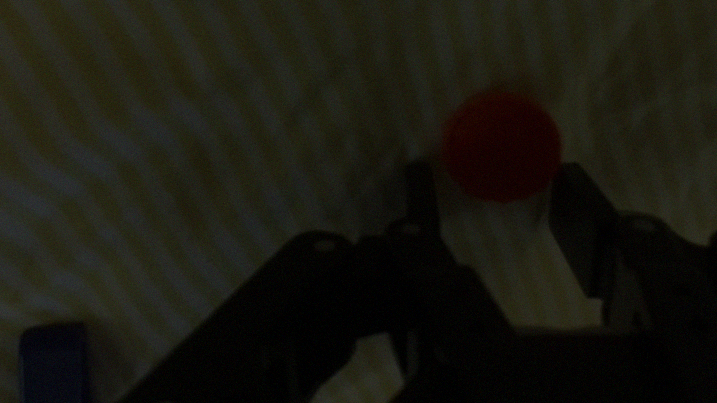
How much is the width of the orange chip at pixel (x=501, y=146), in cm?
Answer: The real-world width of the orange chip at pixel (x=501, y=146) is close to 3.5 cm.
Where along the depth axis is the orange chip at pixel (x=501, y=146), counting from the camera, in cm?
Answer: The estimated depth of the orange chip at pixel (x=501, y=146) from the camera is 15.7 cm.
